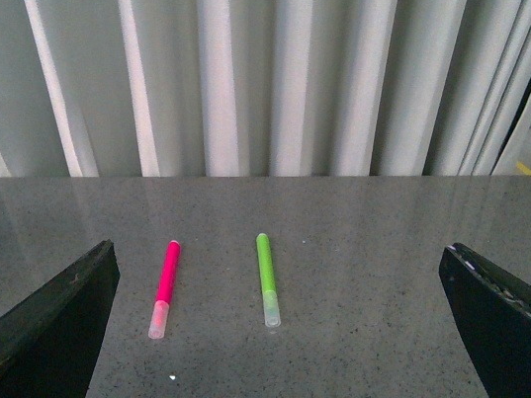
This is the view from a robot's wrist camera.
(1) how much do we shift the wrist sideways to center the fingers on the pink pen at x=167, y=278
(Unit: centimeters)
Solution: 9.1 centimetres to the left
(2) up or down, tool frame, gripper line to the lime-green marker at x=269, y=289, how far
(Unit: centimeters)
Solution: 26.5 centimetres down
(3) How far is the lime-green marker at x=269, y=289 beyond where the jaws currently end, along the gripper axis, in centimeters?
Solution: roughly 23.0 centimetres
